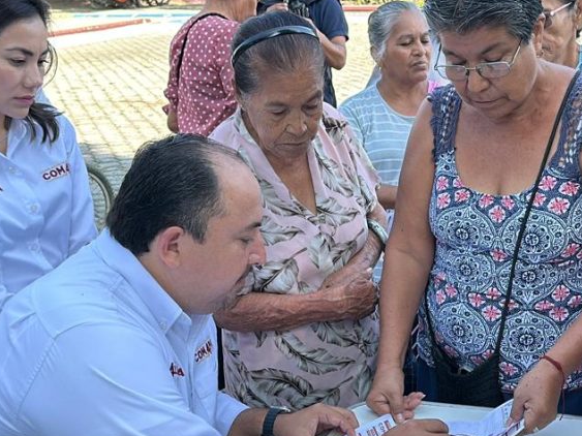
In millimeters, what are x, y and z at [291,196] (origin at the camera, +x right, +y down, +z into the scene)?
(1, -58, 2576)

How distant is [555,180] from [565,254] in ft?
0.59

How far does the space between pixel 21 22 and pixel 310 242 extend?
121 cm

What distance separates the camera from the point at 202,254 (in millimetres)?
1922

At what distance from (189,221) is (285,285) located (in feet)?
2.11

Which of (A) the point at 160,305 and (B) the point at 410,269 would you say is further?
(B) the point at 410,269

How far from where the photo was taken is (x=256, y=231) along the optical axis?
2015mm

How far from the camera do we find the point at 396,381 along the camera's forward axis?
2255mm

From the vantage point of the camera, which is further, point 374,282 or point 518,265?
point 374,282

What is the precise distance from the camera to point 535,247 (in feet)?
7.10

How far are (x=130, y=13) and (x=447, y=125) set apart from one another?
25040 mm

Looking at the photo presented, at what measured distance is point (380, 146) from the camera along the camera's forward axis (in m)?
3.70

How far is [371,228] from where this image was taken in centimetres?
286

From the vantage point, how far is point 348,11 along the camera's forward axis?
22.7m

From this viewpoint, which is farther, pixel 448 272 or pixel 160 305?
pixel 448 272

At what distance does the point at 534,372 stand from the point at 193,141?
2.99 ft

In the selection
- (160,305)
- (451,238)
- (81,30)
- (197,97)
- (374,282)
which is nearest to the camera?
(160,305)

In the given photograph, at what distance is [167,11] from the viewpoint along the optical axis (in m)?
26.5

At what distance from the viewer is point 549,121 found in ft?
7.20

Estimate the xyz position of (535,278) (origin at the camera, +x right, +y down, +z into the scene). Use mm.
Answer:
(592, 146, 2189)

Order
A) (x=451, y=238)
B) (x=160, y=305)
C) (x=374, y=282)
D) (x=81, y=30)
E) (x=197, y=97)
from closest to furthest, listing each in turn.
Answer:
(x=160, y=305) → (x=451, y=238) → (x=374, y=282) → (x=197, y=97) → (x=81, y=30)

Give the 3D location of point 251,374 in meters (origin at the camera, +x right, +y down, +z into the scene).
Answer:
(-0.11, 0.43, 2.55)

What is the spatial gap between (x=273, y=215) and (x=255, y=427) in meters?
0.60
